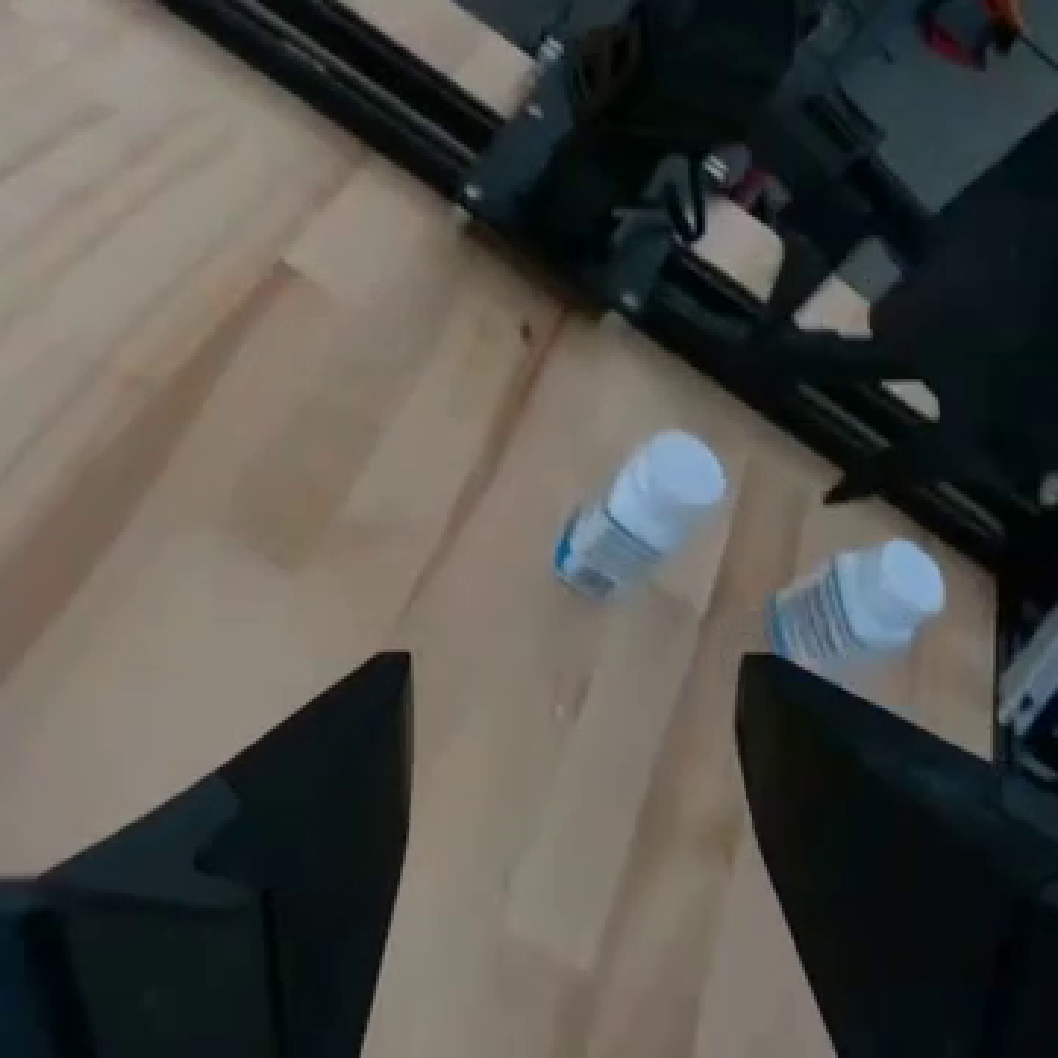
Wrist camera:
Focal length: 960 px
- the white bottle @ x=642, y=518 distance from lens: 16.2 in
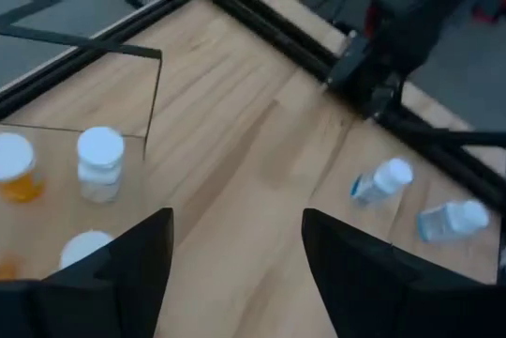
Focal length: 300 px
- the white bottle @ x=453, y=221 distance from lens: 17.2 in
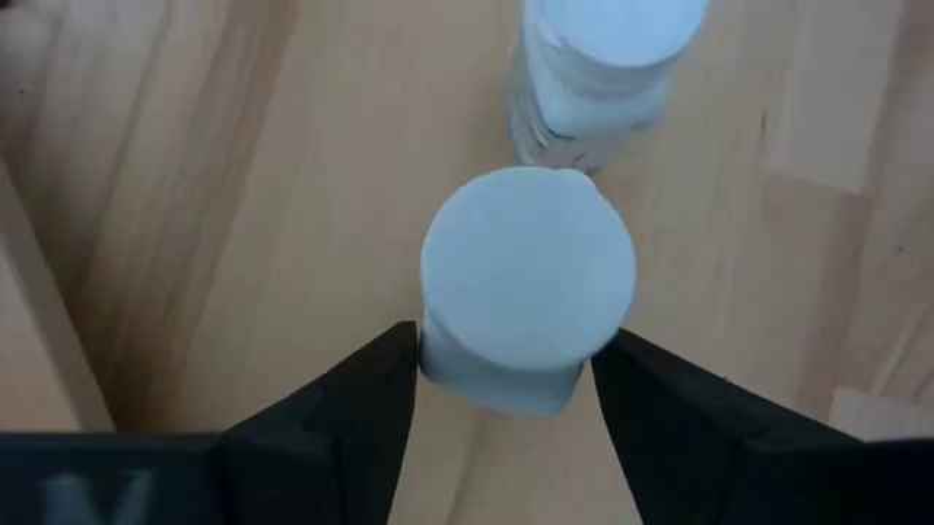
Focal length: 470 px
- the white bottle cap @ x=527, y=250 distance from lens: 3.3 in
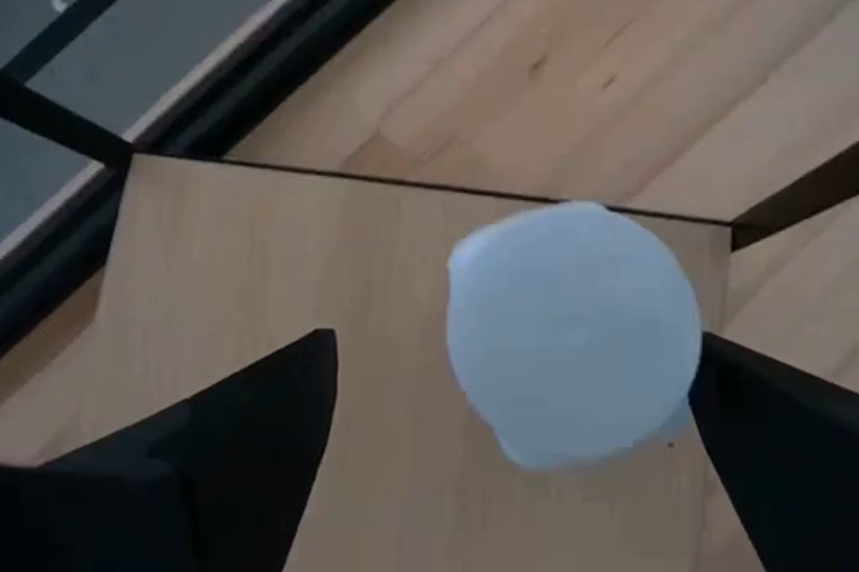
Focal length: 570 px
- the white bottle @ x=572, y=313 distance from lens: 3.3 in
